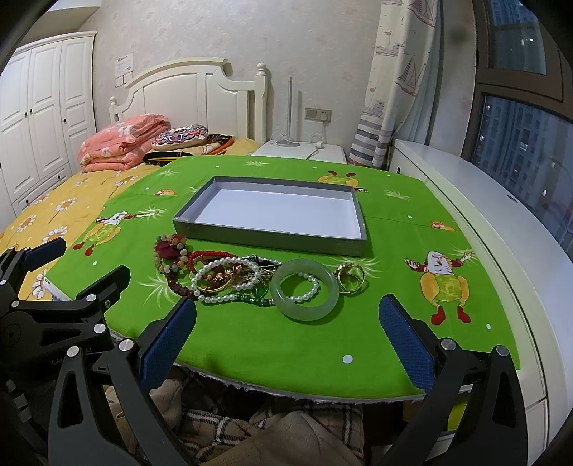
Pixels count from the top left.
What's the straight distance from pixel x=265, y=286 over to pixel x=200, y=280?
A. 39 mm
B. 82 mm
B
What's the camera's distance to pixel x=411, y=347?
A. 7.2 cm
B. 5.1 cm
A
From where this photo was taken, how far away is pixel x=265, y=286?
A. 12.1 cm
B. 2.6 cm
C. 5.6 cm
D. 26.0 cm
D
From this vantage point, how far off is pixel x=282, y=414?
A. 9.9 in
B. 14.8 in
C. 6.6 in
A
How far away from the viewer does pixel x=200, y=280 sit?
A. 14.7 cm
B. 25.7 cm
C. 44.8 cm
B
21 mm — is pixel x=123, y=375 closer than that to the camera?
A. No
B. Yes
A
